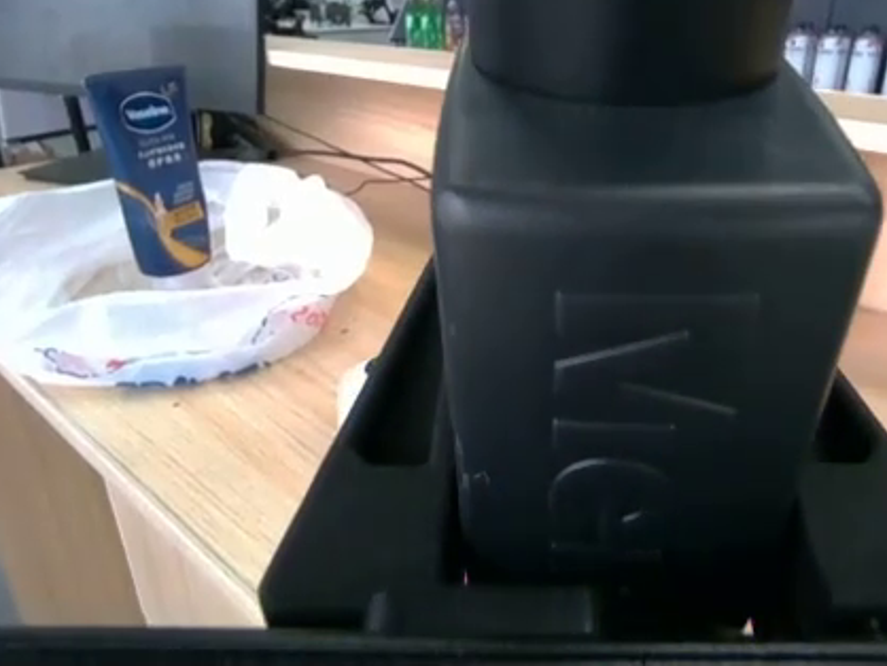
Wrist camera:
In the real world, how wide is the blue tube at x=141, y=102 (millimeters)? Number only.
62
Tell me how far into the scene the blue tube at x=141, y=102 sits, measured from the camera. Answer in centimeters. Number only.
53.8
